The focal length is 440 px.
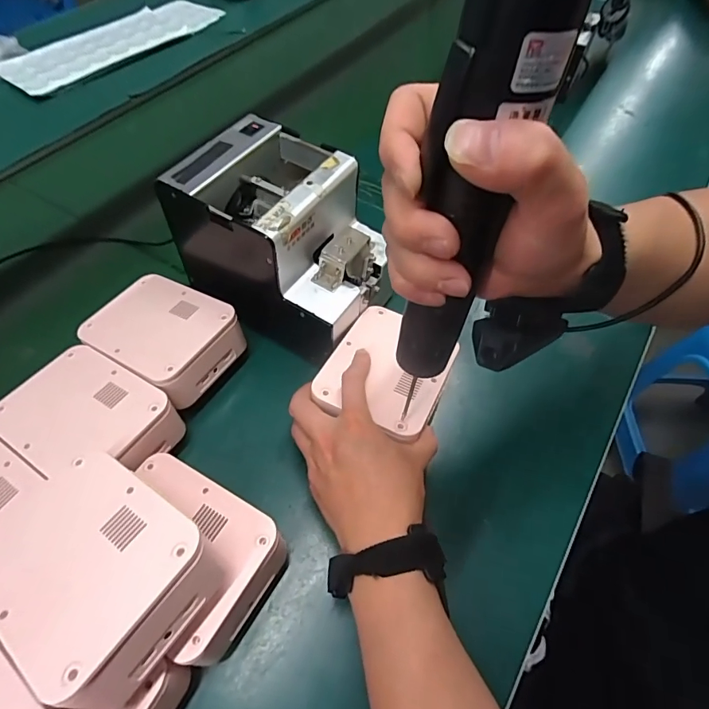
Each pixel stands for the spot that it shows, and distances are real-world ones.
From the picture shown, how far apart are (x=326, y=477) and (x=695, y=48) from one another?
1.08 meters

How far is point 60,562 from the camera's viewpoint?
0.790 ft

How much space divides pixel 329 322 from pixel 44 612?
0.27 m

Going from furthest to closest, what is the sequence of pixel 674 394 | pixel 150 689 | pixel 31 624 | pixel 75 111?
pixel 674 394 > pixel 75 111 > pixel 150 689 > pixel 31 624

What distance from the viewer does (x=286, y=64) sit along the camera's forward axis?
976mm

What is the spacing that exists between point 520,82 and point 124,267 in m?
0.51

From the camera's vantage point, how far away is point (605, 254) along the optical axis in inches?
9.18

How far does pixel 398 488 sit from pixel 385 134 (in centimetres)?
21.2

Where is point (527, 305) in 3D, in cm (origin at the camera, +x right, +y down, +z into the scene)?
(9.9, -2.8, 25.8)

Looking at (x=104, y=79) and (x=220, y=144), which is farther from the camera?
(x=104, y=79)

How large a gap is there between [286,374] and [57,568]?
0.25 m

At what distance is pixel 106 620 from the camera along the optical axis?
0.701 feet

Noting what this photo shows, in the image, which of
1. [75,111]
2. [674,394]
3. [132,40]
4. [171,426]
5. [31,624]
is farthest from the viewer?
[674,394]

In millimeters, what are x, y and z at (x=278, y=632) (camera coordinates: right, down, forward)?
(-56, 207, 320)

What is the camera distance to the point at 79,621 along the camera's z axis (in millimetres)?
216

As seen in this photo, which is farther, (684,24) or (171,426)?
(684,24)

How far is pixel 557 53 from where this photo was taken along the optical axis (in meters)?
0.15

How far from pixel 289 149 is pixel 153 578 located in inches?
14.54

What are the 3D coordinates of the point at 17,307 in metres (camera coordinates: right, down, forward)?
(-0.374, -0.052, 0.486)

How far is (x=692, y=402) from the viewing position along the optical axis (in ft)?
4.01

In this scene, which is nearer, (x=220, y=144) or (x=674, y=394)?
(x=220, y=144)

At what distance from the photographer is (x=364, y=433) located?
1.047ft

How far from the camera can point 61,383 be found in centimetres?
36.7
